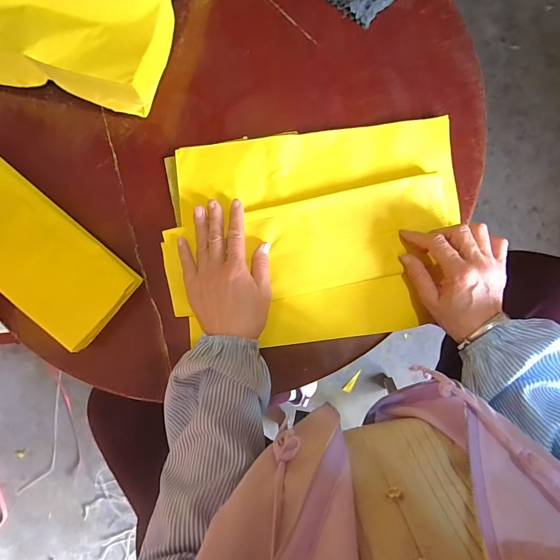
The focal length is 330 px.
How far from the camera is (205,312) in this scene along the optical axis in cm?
37.9

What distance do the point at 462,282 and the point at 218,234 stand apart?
0.28 meters

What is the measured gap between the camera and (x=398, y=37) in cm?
44.9

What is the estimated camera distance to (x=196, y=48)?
1.493 ft

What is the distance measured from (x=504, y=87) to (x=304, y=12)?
74.6 cm

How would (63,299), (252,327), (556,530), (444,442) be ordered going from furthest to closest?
(63,299) → (252,327) → (444,442) → (556,530)

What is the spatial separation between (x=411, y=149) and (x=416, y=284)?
18.0 cm

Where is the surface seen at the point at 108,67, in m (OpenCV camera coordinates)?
(-0.200, -0.249, 0.386)

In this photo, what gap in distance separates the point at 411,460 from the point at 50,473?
3.396ft

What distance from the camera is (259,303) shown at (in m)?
0.38

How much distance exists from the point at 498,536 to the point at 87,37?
0.59m

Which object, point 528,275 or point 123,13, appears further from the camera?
point 528,275

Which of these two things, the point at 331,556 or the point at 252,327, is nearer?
the point at 331,556

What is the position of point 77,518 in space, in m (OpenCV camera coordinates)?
(-0.531, 0.626, 0.866)

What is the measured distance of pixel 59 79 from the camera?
16.33 inches

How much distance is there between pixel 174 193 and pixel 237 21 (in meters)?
0.26

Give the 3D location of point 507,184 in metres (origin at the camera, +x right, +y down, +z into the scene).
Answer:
(0.644, -0.270, 0.932)

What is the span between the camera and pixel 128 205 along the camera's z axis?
1.419 ft

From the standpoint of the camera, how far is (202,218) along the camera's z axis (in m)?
0.41

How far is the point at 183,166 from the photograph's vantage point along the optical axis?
43.0 cm

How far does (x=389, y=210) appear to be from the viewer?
417 millimetres

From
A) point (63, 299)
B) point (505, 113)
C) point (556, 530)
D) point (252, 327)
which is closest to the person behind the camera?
point (556, 530)
